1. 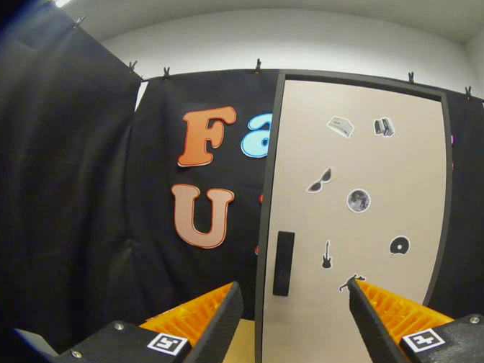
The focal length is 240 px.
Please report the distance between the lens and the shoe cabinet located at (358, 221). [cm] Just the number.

35.7

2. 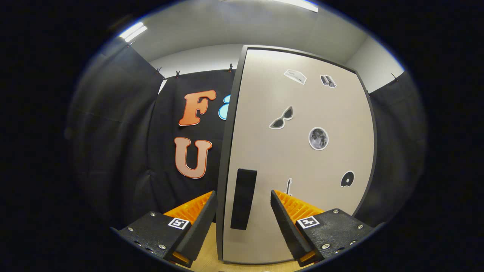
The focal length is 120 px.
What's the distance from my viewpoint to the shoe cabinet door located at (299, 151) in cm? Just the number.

19.2

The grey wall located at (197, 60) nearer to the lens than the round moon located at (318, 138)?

No

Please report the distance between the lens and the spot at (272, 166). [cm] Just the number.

19.3

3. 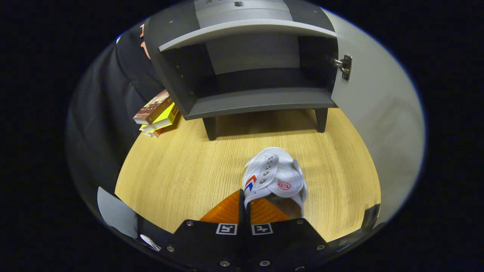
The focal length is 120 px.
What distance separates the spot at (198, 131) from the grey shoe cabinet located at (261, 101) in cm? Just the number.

23.4

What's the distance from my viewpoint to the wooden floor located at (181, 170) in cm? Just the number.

28.9

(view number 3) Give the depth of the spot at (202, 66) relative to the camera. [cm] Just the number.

28.9

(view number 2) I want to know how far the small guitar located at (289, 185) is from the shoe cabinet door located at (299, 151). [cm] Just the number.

6.8

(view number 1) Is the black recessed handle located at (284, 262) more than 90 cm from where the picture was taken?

No

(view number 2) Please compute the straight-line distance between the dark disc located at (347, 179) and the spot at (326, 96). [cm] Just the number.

19.9

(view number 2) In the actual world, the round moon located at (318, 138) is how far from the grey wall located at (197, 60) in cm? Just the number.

157.7

